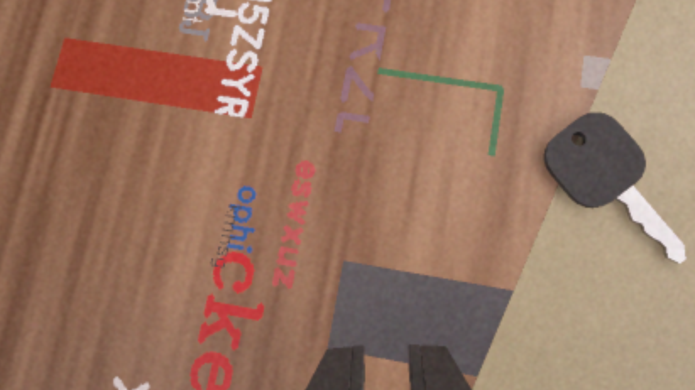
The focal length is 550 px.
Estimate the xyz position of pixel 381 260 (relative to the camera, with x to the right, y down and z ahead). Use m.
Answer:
(0.010, 0.018, 0.152)

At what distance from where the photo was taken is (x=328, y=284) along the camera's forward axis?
0.15m

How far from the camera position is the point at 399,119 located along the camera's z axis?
0.516 ft

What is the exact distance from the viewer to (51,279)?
16.2 centimetres

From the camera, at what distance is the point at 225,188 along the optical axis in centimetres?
16.0

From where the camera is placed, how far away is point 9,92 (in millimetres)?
172

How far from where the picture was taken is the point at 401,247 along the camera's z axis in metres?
0.15

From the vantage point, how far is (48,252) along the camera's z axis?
163mm

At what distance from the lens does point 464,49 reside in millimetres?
158

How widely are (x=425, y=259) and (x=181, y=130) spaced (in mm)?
80

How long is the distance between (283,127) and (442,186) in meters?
0.05

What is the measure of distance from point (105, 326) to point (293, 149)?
0.07 metres

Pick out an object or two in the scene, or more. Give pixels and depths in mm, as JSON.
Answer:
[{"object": "key", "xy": [607, 174], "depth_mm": 145}]

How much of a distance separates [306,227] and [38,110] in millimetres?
90

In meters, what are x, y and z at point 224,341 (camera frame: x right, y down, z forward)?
(-0.033, 0.040, 0.154)
